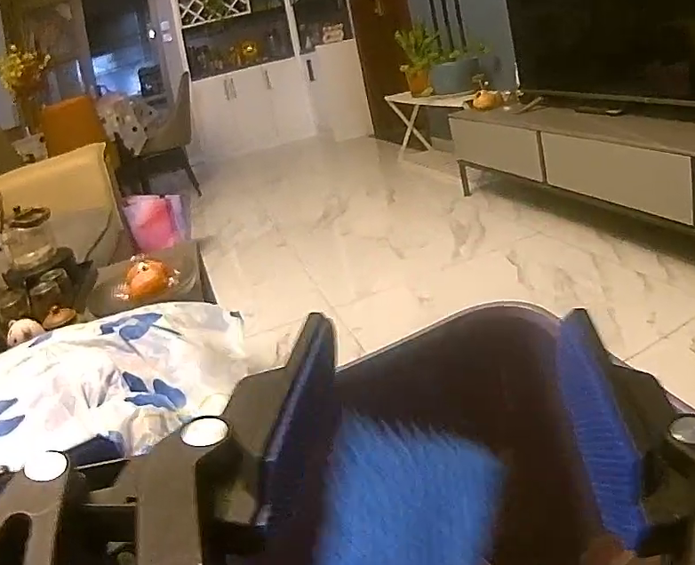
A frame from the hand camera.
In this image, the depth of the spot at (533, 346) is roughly 0.32 meters.
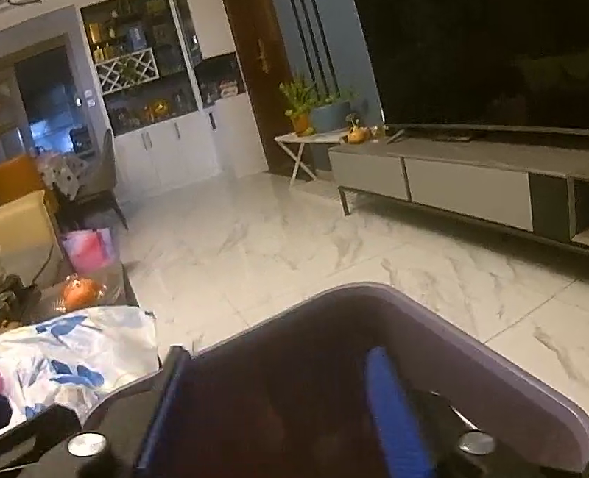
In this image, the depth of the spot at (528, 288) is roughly 1.32 meters.
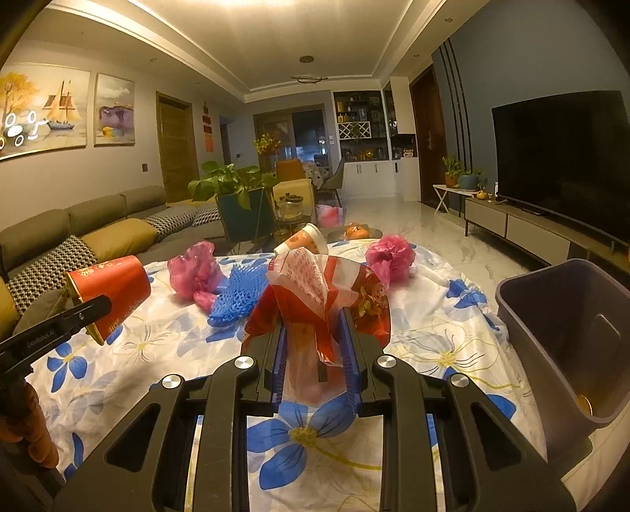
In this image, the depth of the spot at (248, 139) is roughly 4.73 meters.
